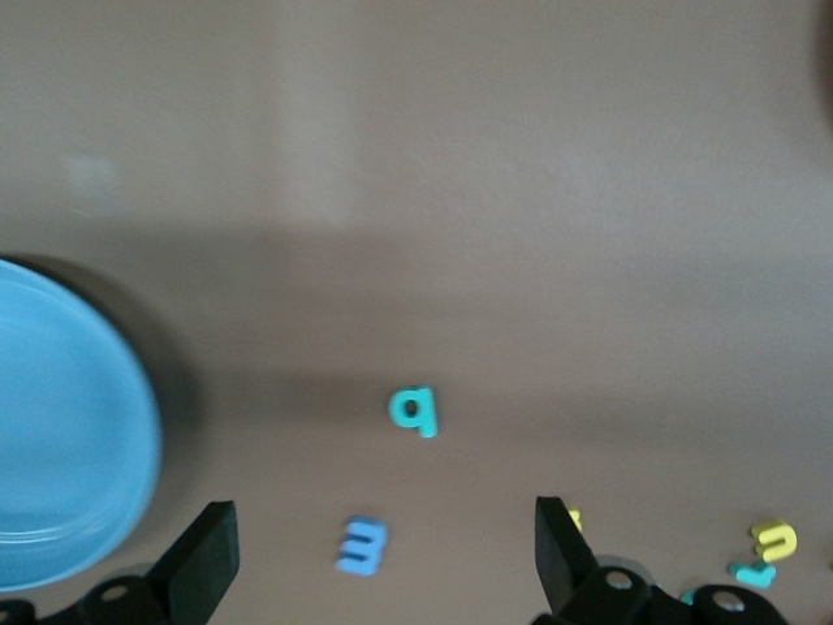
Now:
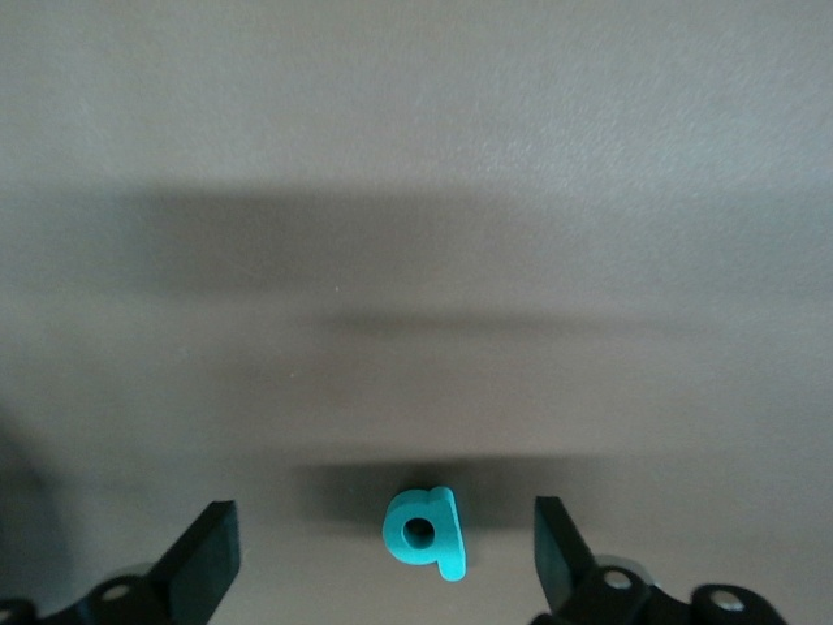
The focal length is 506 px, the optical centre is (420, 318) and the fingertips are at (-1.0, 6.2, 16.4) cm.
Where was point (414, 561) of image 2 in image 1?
[404, 425]
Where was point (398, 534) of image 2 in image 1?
[397, 408]
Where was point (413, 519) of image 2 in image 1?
[407, 400]
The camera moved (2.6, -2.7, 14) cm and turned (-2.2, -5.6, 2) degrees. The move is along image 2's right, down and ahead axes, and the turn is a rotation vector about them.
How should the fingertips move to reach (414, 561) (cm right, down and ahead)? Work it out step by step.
In image 1: (404, 425)
Lens distortion: small
With the camera's turn undone = (404, 425) rotated by (2.2, 5.6, -2) degrees = (457, 405)
Parallax in y = 405 - 561 = -156 px
Pixels from centre = 405 - 318 = 87 px
Depth = (focal length · move down - pixels from centre · move ahead) / parallax = (506 · (-2.7) - 87 · 14) / (-156) = (-1366.2 - 1218) / (-156) = -2584.2 / (-156) = 16.6 cm
Right of the camera = (x - centre x) · depth / focal length = (414 - 420) · 16.6 / 506 = -0.2 cm
Down from the camera = (y - centre y) · depth / focal length = (561 - 318) · 16.6 / 506 = 8.0 cm
Offset = (right, down, depth) - fingertips = (-0.2, 8.0, 16.6) - (-1.0, 6.2, 16.4) = (0.8, 1.8, 0.2) cm
Between the fingers? no
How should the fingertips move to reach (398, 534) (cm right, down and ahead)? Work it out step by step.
In image 1: (397, 408)
Lens distortion: small
With the camera's turn undone = (397, 408) rotated by (2.2, 5.6, -2) degrees = (449, 388)
Parallax in y = 388 - 534 = -146 px
Pixels from centre = 388 - 318 = 70 px
Depth = (focal length · move down - pixels from centre · move ahead) / parallax = (506 · (-2.7) - 70 · 14) / (-146) = (-1366.2 - 980) / (-146) = -2346.2 / (-146) = 16.1 cm
Right of the camera = (x - centre x) · depth / focal length = (398 - 420) · 16.1 / 506 = -0.7 cm
Down from the camera = (y - centre y) · depth / focal length = (534 - 318) · 16.1 / 506 = 6.9 cm
Offset = (right, down, depth) - fingertips = (-0.7, 6.9, 16.1) - (-1.0, 6.2, 16.4) = (0.3, 0.7, -0.3) cm
Between the fingers? yes
